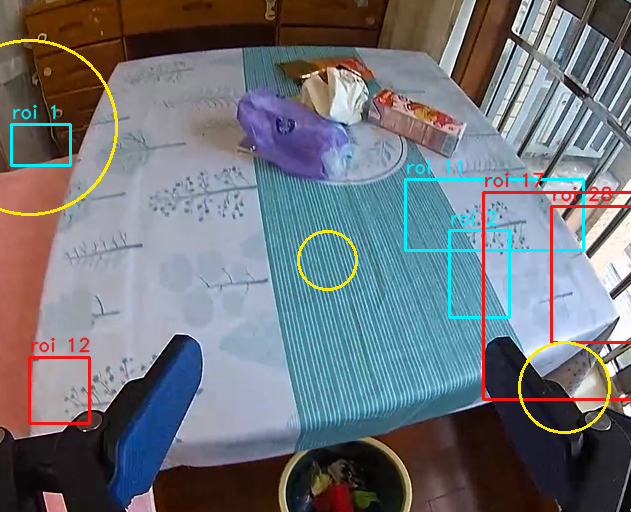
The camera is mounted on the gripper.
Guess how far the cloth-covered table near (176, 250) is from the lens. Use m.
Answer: In camera coordinates, the cloth-covered table near (176, 250) has a depth of 0.382 m.
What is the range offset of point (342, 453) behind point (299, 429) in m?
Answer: Seen from the camera, point (342, 453) lies further off than point (299, 429) by about 0.482 m.
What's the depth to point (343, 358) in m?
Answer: The estimated depth of point (343, 358) from the camera is 0.331 m.
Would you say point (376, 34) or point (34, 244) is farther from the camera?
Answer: Of the pair point (376, 34) and point (34, 244), the one farther out is point (376, 34).
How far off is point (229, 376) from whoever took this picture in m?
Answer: Point (229, 376) is at a depth of 0.312 m.
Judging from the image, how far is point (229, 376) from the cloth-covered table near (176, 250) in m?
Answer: In the real scene, point (229, 376) and the cloth-covered table near (176, 250) are separated by 0.147 m, point to point.
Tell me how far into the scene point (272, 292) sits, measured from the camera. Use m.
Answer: The range from the camera to point (272, 292) is 0.365 m.
